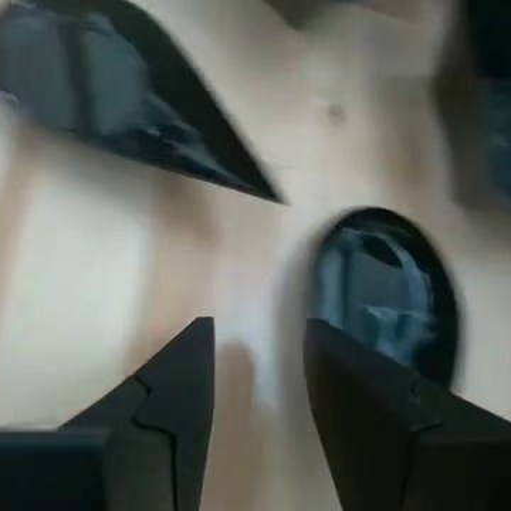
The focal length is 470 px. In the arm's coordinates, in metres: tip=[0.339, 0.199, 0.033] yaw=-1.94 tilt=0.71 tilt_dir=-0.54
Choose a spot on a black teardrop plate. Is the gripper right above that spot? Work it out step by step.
Black teardrop plate: pixel (91, 70)
Going straight down, the gripper lands at: (235, 355)
Error right in the image ≈ -0.046 m
Error up in the image ≈ 0.077 m
Image right, in the arm's axes = (cos(yaw), sin(yaw)) = (cos(-1.94), sin(-1.94)) = (-0.361, -0.933)
Image up, in the arm's axes = (-sin(yaw), cos(yaw)) = (0.933, -0.361)
Move = error right · image right + error up · image up = -0.046 · (-0.361, -0.933) + 0.077 · (0.933, -0.361) = (0.088, 0.015) m
New position = tip + move = (0.339, 0.199) + (0.088, 0.015) = (0.427, 0.214) m
Length of the move = √(0.088² + 0.015²) = 0.089 m
Lined up (within 0.02 m)? 0.089 ≥ 0.02, so no
